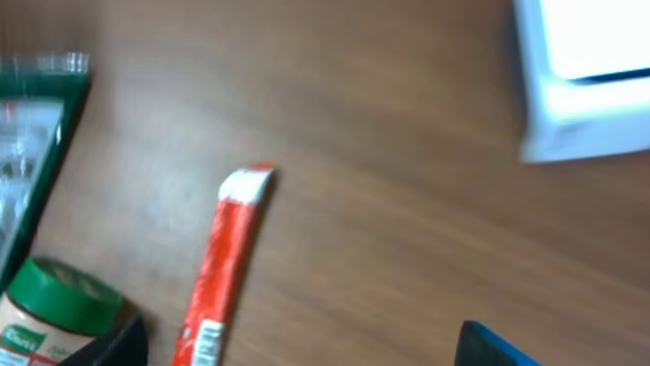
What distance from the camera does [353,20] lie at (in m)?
0.373

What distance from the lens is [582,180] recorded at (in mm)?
310

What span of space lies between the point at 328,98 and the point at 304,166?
5.8 centimetres

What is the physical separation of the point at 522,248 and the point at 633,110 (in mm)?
102

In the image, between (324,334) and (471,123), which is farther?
(471,123)

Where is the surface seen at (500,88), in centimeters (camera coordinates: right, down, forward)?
(12.7, -6.9, 33.8)

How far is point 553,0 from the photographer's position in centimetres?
26.4

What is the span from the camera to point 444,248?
30.8cm

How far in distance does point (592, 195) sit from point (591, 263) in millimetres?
45

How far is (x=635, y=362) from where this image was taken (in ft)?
0.902

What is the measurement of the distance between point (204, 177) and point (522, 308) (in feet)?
0.775

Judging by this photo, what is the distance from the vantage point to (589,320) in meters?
0.285

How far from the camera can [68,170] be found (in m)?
0.364

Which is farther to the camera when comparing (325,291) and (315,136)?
(315,136)

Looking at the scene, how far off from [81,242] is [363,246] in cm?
21.5

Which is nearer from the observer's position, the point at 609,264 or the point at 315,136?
the point at 609,264

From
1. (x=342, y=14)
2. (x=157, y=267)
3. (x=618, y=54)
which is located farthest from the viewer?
(x=342, y=14)

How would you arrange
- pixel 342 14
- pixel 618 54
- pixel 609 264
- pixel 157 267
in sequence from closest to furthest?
1. pixel 618 54
2. pixel 609 264
3. pixel 157 267
4. pixel 342 14

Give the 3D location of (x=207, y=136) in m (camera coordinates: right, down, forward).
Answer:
(-0.093, -0.037, 0.357)

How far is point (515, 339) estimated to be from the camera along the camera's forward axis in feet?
0.939

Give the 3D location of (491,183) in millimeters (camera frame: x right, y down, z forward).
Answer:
(112, 0, 318)

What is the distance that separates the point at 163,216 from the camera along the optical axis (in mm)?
341

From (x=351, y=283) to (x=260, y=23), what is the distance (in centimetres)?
22.8
